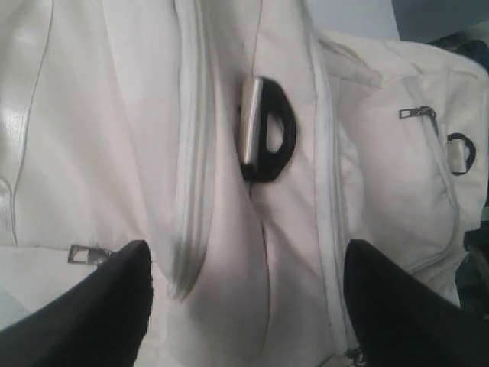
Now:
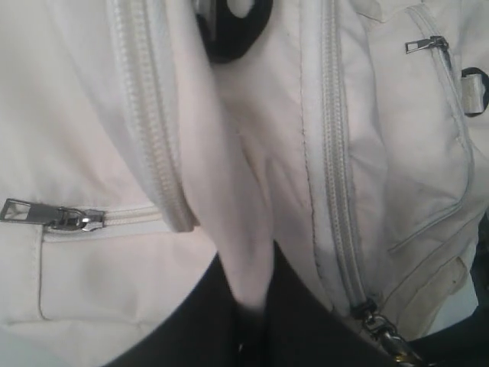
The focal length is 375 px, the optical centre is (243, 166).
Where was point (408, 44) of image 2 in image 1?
[401, 111]
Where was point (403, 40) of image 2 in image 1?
[398, 107]
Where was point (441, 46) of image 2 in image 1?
[429, 115]
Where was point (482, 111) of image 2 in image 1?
[465, 171]
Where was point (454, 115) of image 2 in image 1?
[441, 173]
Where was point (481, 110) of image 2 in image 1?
[465, 170]
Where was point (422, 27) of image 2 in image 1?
[415, 97]
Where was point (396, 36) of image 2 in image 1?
[392, 103]
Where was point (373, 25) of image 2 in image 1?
[373, 92]
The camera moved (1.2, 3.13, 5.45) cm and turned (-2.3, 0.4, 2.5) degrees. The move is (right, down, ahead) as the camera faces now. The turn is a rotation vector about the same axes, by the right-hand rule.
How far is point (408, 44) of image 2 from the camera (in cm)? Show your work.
Same point in image 1: (401, 111)
Lens distortion: small
Without the rotation = (401, 111) rotated by (2.3, -0.4, -2.5) degrees = (396, 89)
Disparity in y = 89 − 44 = 45 px
Pixels from centre = 89 − 166 = -77 px
Depth = (focal length × move down − pixels from centre × move ahead) / disparity = (375 × 3.13 − (-77) × 5.45) / 45 = (1173.75 − (-419.65)) / 45 = 1593.4 / 45 = 35.4 cm
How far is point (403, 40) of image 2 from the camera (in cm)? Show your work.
Same point in image 1: (398, 107)
Lens distortion: small
Without the rotation = (398, 107) rotated by (2.3, -0.4, -2.5) degrees = (393, 85)
Disparity in y = 85 − 40 = 45 px
Pixels from centre = 85 − 166 = -81 px
Depth = (focal length × move down − pixels from centre × move ahead) / disparity = (375 × 3.13 − (-81) × 5.45) / 45 = (1173.75 − (-441.45)) / 45 = 1615.2 / 45 = 35.9 cm
